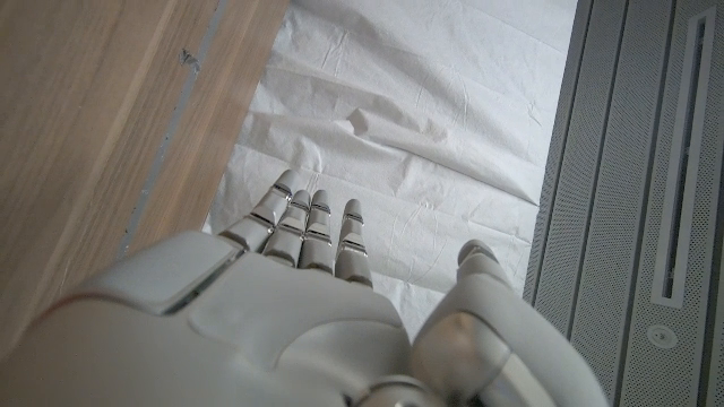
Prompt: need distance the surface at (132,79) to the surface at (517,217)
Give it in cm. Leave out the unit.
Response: 86.5

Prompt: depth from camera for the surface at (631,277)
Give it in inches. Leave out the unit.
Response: 41.3

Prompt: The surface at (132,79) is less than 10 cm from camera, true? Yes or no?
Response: no

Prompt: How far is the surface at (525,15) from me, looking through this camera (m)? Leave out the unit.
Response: 0.796

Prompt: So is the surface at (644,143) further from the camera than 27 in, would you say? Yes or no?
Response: yes

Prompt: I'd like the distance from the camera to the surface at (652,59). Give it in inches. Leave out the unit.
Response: 48.5

